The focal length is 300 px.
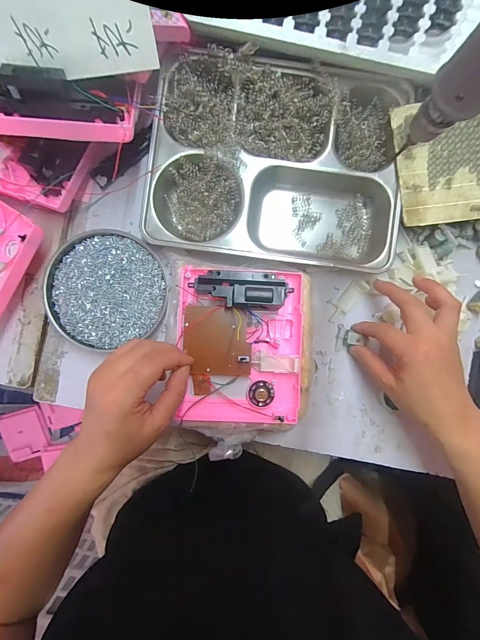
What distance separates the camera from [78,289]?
1.107 ft

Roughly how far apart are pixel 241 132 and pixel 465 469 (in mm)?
404

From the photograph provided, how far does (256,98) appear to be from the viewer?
0.333 meters

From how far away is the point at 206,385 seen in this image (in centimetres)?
33.6

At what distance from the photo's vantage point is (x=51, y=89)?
0.873ft

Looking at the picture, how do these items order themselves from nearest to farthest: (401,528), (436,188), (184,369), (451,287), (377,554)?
1. (184,369)
2. (436,188)
3. (451,287)
4. (377,554)
5. (401,528)

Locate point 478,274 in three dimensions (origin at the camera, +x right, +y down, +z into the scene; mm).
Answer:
(296, -57, 377)

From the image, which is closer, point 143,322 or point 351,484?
point 143,322

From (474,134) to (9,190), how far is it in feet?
1.650

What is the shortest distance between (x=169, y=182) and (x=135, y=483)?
0.397 m

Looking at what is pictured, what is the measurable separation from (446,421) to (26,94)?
48.2 centimetres

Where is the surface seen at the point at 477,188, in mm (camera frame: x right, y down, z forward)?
(258, -143, 330)

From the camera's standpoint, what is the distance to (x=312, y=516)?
0.406 metres

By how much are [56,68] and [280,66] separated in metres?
0.224

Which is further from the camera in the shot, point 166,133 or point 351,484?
point 351,484

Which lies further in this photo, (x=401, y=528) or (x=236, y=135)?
(x=401, y=528)

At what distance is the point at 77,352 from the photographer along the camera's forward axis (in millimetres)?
375

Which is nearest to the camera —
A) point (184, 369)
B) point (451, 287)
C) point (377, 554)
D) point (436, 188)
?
point (184, 369)

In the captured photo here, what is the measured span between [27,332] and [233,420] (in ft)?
0.848

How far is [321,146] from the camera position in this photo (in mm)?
348

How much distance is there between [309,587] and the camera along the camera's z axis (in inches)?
14.34

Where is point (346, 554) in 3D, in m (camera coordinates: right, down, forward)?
(0.143, 0.316, 0.410)

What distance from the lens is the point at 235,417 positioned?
12.95 inches
